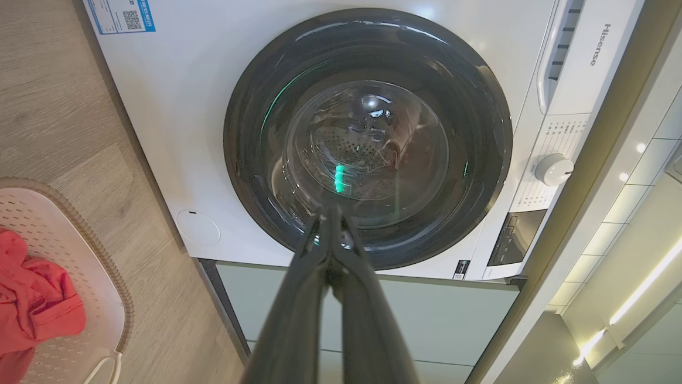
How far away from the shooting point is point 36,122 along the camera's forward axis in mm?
390

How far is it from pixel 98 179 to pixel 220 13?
1.207 feet

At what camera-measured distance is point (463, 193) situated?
511 millimetres

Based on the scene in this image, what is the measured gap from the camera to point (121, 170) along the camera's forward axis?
548 millimetres

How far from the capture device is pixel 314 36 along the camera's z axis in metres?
0.37

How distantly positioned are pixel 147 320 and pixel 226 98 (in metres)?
0.55

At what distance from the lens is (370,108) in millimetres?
470

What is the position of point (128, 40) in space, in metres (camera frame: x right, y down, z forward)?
(-0.345, -0.246, 0.437)

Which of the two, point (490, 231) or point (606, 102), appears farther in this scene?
point (490, 231)

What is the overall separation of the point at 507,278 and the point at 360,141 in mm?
493

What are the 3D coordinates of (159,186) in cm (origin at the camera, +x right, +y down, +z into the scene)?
(-39.6, -1.2, 61.5)

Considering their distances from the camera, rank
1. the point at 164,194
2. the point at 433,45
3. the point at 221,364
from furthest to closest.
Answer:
the point at 221,364
the point at 164,194
the point at 433,45

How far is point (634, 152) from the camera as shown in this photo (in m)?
0.42

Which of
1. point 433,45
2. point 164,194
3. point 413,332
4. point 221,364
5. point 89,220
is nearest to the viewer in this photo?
point 433,45

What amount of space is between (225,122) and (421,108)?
1.045 feet

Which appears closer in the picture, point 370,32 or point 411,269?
point 370,32

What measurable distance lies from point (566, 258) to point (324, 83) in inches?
22.78

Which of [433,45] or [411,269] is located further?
[411,269]

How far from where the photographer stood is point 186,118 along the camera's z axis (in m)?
0.50

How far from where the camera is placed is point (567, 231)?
0.54 m

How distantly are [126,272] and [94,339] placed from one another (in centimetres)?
21.5

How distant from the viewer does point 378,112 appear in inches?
18.56

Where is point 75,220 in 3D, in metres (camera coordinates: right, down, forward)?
(-0.316, 0.034, 0.329)
